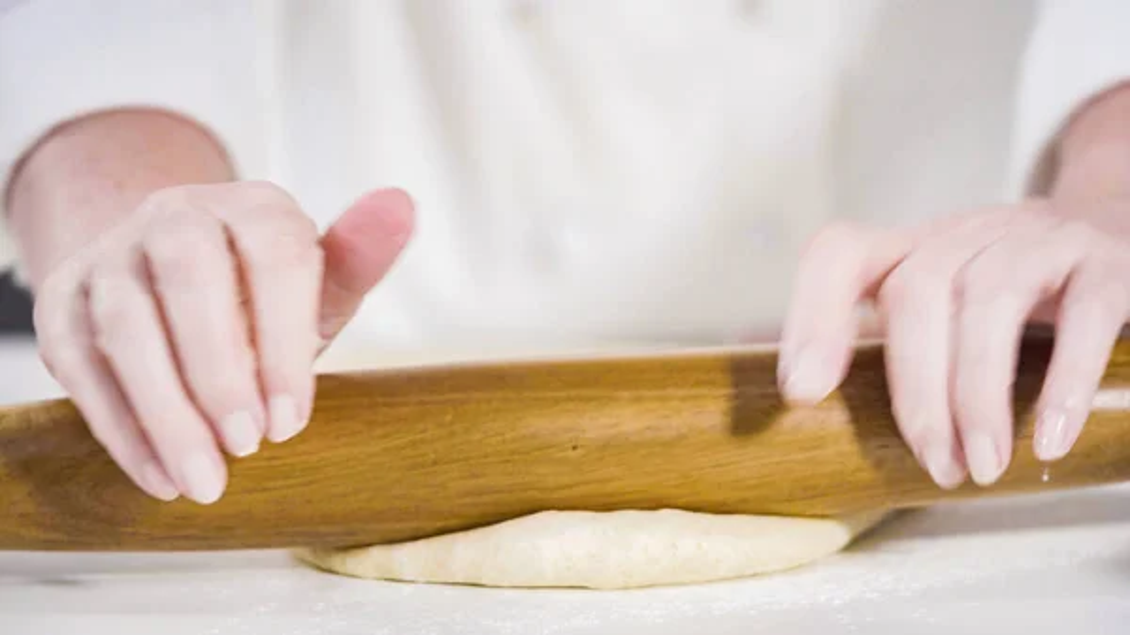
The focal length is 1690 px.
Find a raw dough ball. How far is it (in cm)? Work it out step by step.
Location: (603, 551)
Edges: (309, 562), (880, 517)
Size in the image = sqrt((880 - 309)^2 + (562 - 517)^2) = 573 px
True size ≈ 16.0 cm
Depth = focal length * true size / size in the image = 1690 * 16.0 / 573 = 47.2 cm
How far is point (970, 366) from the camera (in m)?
0.442
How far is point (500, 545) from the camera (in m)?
0.473
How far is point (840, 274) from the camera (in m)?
0.468
